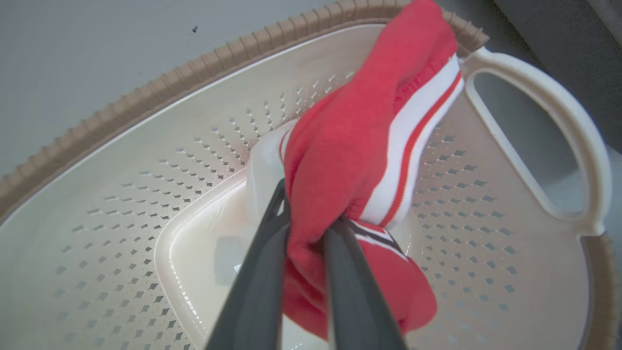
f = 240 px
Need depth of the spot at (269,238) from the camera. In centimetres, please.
6.9 cm
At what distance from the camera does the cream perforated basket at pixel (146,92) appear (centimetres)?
10.6 cm
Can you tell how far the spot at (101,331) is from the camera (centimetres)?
14.5 cm
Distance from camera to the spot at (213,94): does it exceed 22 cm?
No
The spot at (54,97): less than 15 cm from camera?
No
